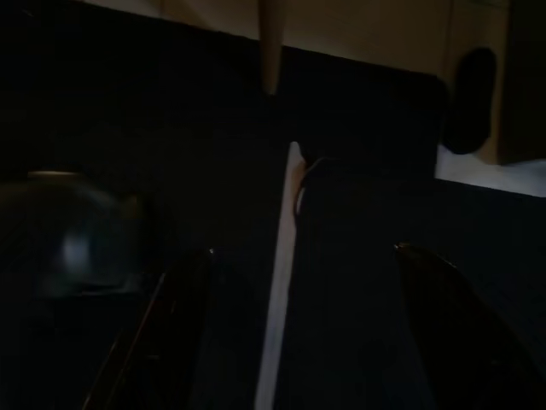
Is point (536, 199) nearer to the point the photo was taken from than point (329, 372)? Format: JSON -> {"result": false}
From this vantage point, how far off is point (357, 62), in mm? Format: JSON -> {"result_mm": 692}
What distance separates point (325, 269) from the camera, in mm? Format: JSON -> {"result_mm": 659}
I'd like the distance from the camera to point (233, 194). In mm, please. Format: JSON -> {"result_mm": 636}
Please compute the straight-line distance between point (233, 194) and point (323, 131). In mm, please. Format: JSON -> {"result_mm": 214}
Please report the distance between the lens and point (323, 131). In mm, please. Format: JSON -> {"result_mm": 672}
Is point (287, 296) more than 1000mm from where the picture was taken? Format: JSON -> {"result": false}
